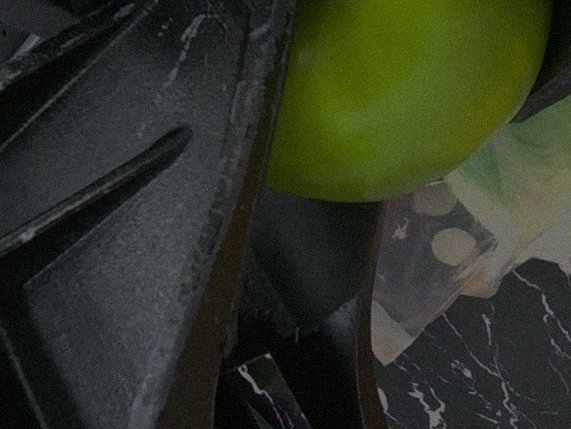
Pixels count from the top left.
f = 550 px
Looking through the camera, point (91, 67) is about 3.3 in away.
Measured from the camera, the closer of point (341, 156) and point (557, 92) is point (341, 156).
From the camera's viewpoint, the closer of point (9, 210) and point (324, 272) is point (9, 210).
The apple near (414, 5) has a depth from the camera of 3.0 in.
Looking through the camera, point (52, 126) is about 3.4 in away.
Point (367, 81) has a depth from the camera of 3.2 in.
